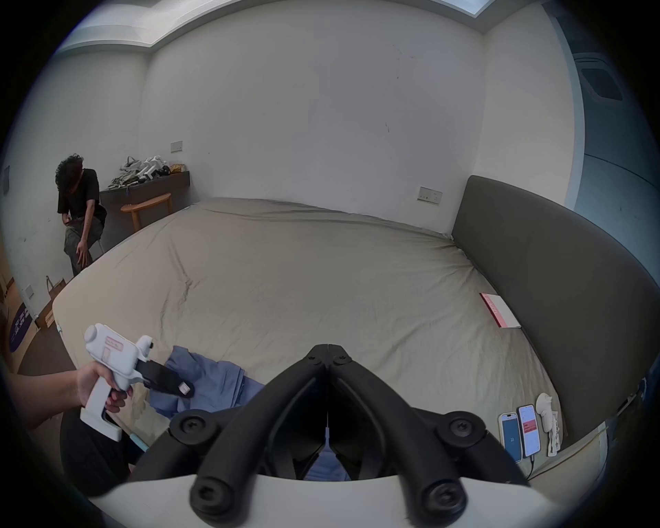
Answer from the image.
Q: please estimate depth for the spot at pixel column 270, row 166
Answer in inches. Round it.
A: 50 in
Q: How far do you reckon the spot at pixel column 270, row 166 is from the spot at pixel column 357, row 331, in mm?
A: 1302 mm
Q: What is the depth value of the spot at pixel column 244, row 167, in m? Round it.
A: 1.30 m
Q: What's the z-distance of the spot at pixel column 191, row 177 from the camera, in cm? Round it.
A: 137 cm
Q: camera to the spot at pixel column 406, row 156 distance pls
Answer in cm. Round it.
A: 112 cm
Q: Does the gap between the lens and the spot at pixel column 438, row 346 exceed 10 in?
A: Yes
